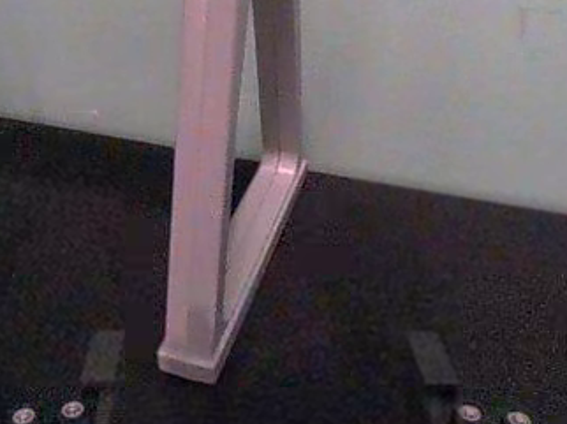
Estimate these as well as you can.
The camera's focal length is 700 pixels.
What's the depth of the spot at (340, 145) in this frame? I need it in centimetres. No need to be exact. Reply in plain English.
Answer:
The scene depth at the spot at (340, 145) is 42 cm.
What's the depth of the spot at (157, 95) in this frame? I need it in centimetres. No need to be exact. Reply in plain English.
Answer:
The scene depth at the spot at (157, 95) is 44 cm.
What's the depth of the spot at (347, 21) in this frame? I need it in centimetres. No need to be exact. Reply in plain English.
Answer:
The scene depth at the spot at (347, 21) is 38 cm.
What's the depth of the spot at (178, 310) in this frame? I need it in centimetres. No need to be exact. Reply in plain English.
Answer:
The scene depth at the spot at (178, 310) is 29 cm.
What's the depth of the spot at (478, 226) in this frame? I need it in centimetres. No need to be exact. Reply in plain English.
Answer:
The scene depth at the spot at (478, 226) is 39 cm.
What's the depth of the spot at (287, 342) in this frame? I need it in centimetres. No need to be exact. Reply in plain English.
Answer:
The scene depth at the spot at (287, 342) is 31 cm.
